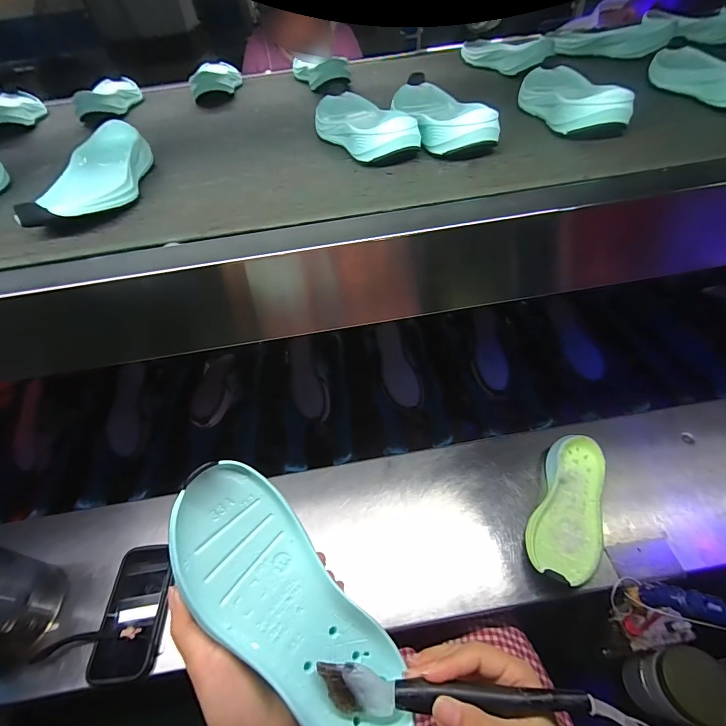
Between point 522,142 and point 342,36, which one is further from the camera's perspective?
point 342,36

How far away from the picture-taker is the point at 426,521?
547mm

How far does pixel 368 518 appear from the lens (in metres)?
0.56

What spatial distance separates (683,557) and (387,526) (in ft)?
1.33

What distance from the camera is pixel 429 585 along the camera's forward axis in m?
0.50

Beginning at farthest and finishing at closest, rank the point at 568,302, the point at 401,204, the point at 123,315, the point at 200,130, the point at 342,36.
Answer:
the point at 342,36 → the point at 568,302 → the point at 123,315 → the point at 200,130 → the point at 401,204

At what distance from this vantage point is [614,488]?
553 mm

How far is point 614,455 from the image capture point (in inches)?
22.78

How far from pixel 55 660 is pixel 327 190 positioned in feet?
2.29

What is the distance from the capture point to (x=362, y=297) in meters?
0.65

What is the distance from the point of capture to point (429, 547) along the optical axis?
0.53 metres

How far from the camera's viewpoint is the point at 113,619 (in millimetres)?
507

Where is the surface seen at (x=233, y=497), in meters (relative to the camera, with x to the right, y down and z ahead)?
(-0.100, 0.105, 0.281)

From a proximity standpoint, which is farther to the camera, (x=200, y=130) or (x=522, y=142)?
(x=200, y=130)

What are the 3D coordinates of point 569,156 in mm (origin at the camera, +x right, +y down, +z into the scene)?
(223, -223, 390)

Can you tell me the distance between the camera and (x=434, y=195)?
0.36 metres

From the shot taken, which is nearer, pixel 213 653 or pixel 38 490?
pixel 213 653

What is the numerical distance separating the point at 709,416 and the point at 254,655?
79.3 cm

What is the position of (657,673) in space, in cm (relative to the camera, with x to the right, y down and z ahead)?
(36.6, 38.6, 45.0)

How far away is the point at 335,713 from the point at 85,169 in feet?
1.89

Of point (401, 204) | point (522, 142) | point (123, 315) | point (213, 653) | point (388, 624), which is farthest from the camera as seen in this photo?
point (123, 315)

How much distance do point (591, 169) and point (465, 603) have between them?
535 mm

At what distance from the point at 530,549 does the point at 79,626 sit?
2.085ft
